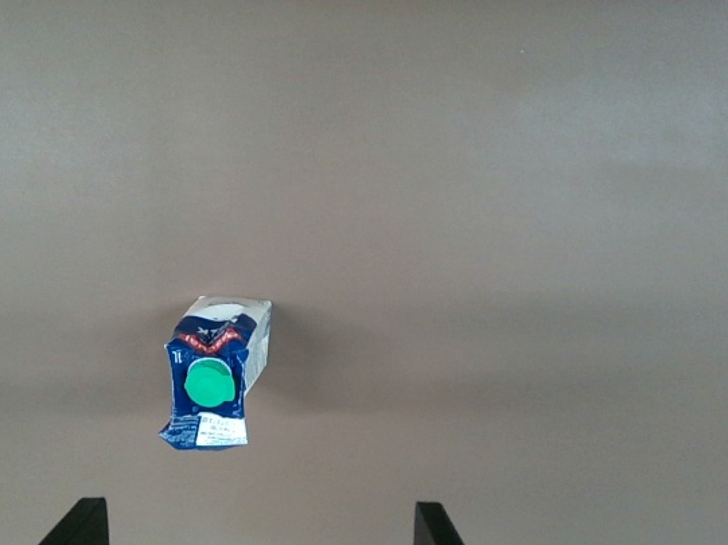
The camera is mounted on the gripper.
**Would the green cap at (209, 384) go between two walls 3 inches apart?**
Yes

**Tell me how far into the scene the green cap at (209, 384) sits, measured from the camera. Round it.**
~14 inches

